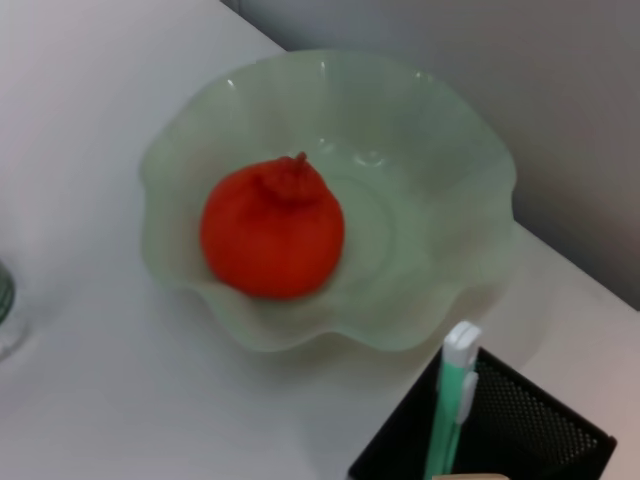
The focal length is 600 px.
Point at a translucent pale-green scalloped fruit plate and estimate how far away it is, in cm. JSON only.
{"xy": [418, 172], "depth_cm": 41.0}
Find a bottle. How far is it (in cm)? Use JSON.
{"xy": [12, 322], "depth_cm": 35.7}
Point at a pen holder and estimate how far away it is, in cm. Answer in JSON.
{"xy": [521, 435], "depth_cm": 25.8}
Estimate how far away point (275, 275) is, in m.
0.335
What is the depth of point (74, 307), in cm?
36.4
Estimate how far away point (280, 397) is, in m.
0.338
